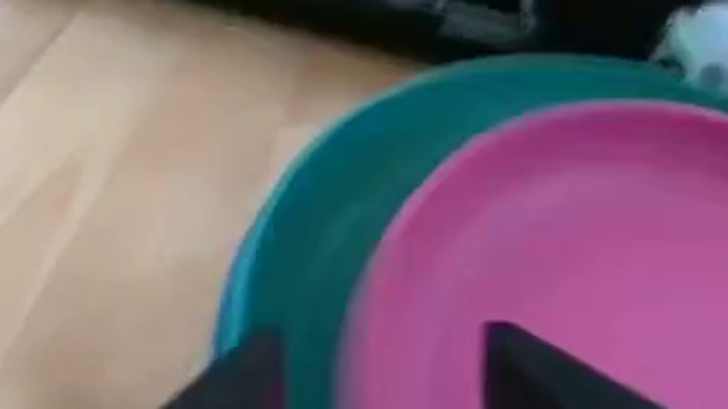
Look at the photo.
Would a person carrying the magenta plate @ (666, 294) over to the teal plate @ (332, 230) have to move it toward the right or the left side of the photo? Left.
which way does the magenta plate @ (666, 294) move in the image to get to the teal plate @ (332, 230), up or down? Up.
